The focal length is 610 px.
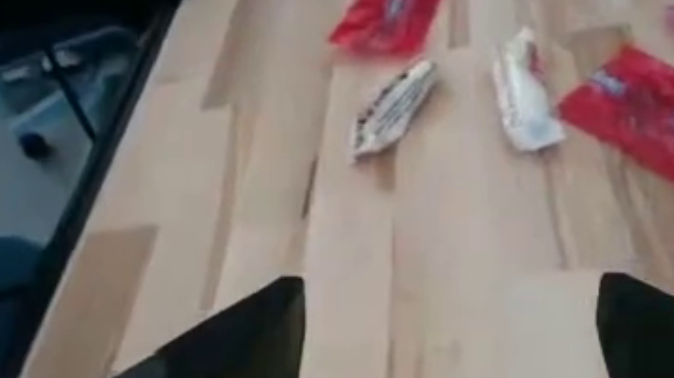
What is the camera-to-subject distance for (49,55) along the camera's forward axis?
118.5 cm

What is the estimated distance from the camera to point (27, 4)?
60.3 centimetres

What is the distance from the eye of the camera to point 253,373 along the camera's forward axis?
7.9cm

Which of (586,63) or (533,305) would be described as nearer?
(533,305)

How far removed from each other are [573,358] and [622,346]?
0.143 meters

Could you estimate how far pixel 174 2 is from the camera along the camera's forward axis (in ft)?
1.658

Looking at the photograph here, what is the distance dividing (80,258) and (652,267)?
287mm

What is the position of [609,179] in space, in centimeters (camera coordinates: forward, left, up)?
(26.9, -12.5, 0.4)

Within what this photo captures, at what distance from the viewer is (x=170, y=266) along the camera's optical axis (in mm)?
320

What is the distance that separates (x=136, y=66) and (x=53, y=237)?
150 mm

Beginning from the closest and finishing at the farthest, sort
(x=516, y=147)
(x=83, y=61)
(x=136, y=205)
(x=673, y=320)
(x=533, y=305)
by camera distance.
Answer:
1. (x=673, y=320)
2. (x=533, y=305)
3. (x=516, y=147)
4. (x=136, y=205)
5. (x=83, y=61)

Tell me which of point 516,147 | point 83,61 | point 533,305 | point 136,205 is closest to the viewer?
point 533,305

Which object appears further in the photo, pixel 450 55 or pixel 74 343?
pixel 450 55

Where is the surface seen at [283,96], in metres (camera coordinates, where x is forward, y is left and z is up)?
(0.383, 0.032, 0.057)

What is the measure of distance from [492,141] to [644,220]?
0.086 metres

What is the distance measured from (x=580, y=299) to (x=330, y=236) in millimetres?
121

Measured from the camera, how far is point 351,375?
0.248 meters

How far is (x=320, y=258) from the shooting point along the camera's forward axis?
0.293m

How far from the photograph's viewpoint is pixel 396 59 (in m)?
0.372

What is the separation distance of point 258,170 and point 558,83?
0.559 feet

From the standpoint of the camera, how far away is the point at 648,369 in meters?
0.084

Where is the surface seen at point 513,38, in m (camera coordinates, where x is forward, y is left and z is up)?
(0.353, -0.104, 0.089)

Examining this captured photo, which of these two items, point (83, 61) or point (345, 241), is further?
point (83, 61)
